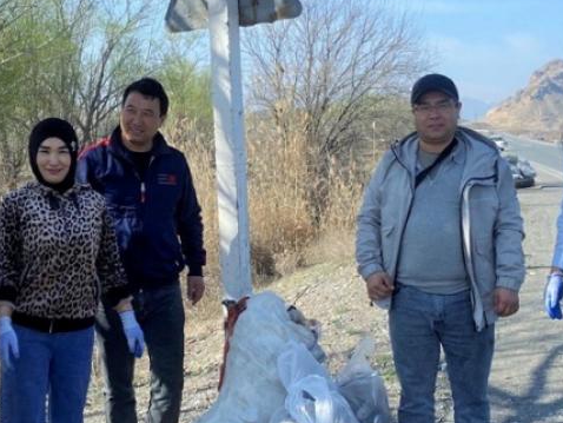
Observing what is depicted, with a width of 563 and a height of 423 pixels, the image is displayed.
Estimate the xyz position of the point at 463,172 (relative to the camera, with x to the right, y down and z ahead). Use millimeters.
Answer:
(821, -175, 3991)

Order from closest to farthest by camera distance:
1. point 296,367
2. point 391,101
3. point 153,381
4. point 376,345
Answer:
point 296,367 → point 153,381 → point 376,345 → point 391,101

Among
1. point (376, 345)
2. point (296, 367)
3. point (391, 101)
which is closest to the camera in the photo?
point (296, 367)

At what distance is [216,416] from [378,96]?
1487cm

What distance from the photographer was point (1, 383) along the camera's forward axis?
3728 millimetres

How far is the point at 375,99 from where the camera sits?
18124mm

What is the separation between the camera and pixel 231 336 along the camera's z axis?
414cm

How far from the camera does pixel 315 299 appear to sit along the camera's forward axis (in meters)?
9.50

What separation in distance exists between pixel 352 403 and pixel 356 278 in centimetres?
580

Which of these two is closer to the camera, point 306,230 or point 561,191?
point 306,230

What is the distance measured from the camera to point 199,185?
10.4 metres

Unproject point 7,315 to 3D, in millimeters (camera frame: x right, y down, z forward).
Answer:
(-1120, 424, 3652)

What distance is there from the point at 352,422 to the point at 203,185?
685 cm

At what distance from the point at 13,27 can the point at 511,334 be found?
12434mm

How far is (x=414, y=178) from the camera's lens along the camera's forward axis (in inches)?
160

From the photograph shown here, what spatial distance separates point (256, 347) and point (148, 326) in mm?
741

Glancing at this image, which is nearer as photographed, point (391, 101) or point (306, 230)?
point (306, 230)

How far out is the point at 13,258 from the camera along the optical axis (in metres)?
3.74

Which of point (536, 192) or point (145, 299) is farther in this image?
point (536, 192)

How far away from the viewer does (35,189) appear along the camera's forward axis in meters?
3.79

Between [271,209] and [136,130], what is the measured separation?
745 cm

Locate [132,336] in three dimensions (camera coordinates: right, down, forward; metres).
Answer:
(-0.68, 0.57, 4.05)

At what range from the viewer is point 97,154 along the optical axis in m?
4.42
